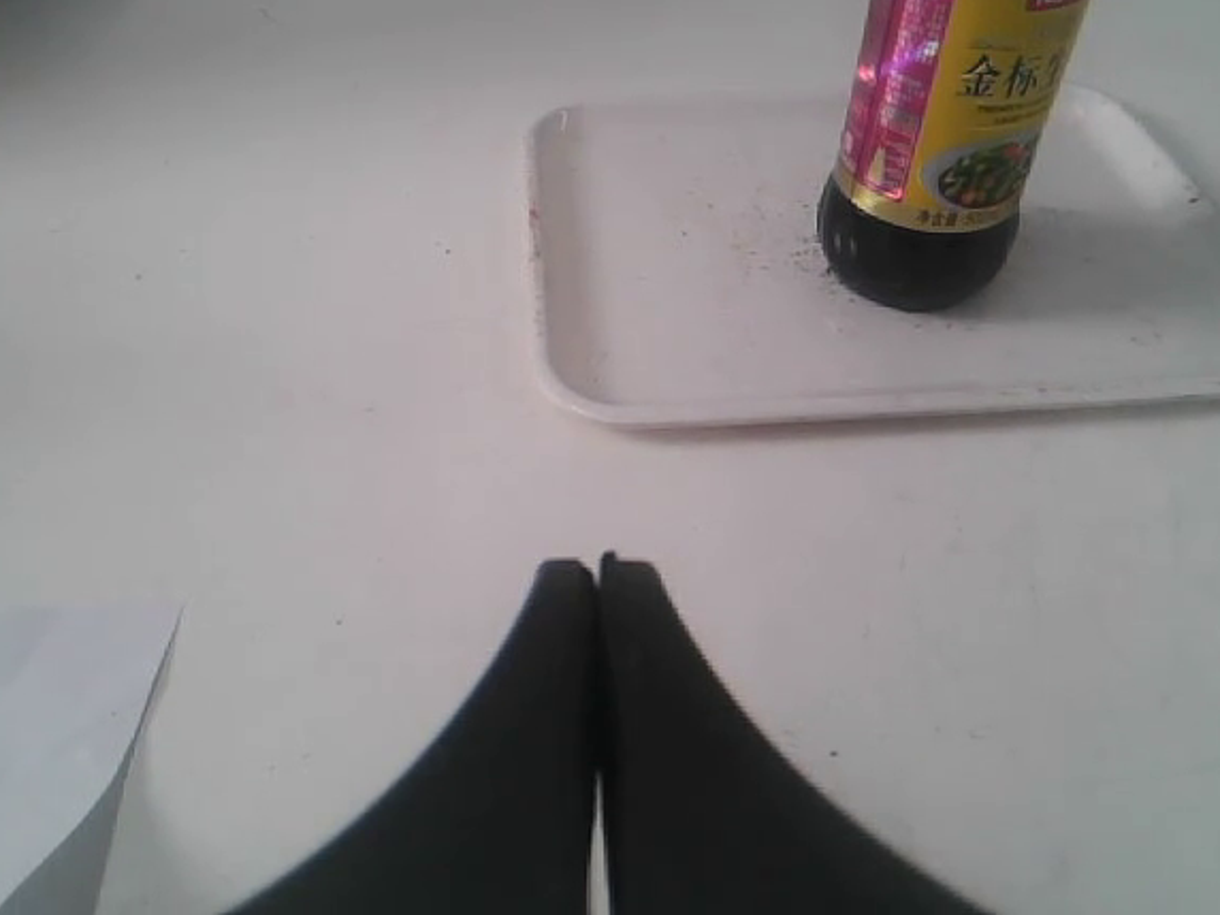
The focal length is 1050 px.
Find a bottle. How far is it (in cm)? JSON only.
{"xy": [960, 94], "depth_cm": 30.7}
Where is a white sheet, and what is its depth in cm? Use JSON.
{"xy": [11, 747], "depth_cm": 25.2}
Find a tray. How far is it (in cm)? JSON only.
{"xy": [649, 295], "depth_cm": 37.5}
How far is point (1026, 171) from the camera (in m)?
0.34
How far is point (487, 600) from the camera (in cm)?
28.1
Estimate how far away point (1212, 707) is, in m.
0.26
